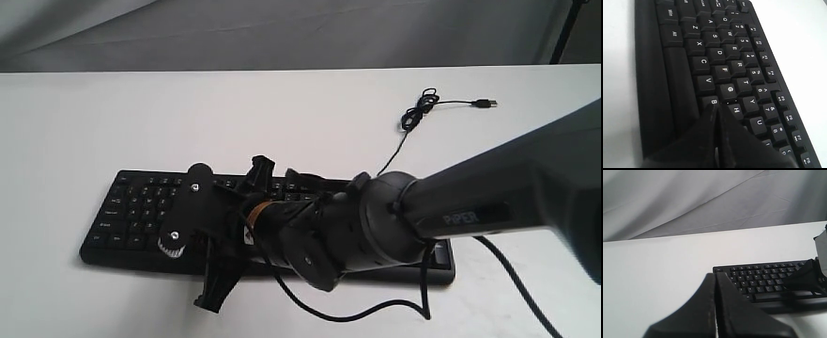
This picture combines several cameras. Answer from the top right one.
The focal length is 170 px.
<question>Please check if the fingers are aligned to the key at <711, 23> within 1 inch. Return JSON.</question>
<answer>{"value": false}</answer>
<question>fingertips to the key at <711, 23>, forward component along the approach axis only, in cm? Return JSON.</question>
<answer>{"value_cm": 8.5}</answer>
